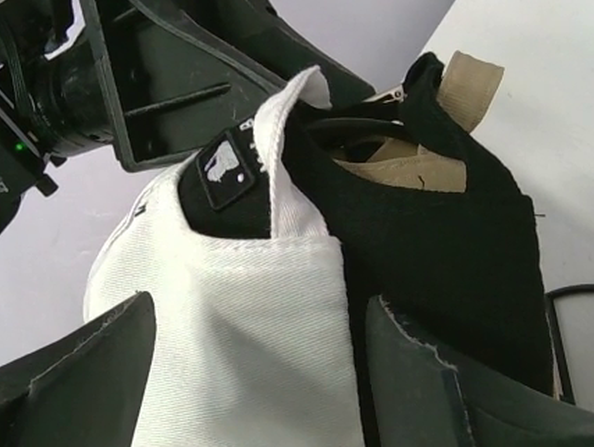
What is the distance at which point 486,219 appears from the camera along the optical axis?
0.149 m

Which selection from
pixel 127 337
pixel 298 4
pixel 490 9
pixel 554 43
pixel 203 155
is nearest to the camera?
pixel 127 337

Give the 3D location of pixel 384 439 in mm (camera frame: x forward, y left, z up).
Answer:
(121, -20, -48)

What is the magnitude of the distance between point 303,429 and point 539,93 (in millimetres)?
365

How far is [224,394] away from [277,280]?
0.126 ft

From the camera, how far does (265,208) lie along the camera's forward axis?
15.5cm

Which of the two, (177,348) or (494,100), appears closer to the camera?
(177,348)

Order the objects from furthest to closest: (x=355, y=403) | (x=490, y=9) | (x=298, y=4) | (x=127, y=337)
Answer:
1. (x=298, y=4)
2. (x=490, y=9)
3. (x=355, y=403)
4. (x=127, y=337)

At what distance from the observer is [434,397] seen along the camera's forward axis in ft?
0.272

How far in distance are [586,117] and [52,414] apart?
0.393 meters

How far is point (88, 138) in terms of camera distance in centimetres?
29.3

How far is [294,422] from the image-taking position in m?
0.153

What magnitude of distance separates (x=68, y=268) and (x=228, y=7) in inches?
19.92

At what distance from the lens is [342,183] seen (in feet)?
0.516

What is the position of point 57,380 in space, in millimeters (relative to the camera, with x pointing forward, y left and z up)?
(84, 38, -25)

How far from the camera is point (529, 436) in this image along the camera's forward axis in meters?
0.052

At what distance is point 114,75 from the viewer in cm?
22.0

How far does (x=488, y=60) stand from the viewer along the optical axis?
0.496 metres

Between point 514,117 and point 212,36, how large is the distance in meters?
0.305

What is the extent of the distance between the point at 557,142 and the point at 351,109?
24.8 cm

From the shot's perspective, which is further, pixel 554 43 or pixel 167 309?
pixel 554 43

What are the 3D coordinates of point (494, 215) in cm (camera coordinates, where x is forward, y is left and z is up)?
(14.9, -5.3, 0.2)

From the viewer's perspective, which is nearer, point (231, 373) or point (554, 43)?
point (231, 373)
